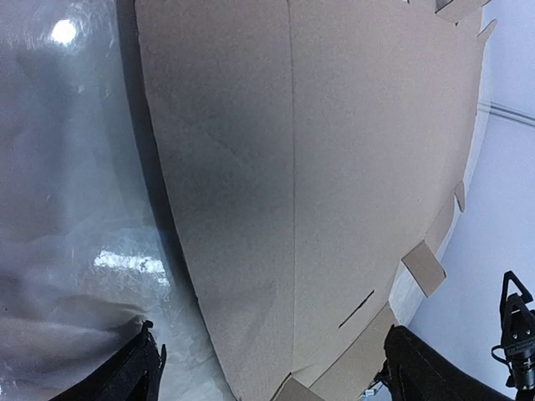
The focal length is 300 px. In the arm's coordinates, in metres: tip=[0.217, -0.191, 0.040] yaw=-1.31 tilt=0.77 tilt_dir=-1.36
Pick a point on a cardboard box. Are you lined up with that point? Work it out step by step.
Cardboard box: pixel (313, 120)
Where the gripper would land if it went straight down: (216, 299)
Gap right in the picture ~ 0.059 m
Gap up in the picture ~ 0.062 m
Picture right, in the arm's axes = (cos(yaw), sin(yaw)) = (cos(-1.31), sin(-1.31)) = (0.258, -0.966)
Picture up, in the arm's axes = (-sin(yaw), cos(yaw)) = (0.966, 0.258)
Move = gap right * picture right + gap up * picture up = 0.059 * (0.258, -0.966) + 0.062 * (0.966, 0.258) = (0.075, -0.041) m
Target = tip + move = (0.217, -0.191) + (0.075, -0.041) = (0.292, -0.232) m
Distance to move = sqrt(0.075**2 + (-0.041)**2) = 0.085 m
Lined up (within 0.02 m)? 0.085 >= 0.02, so no
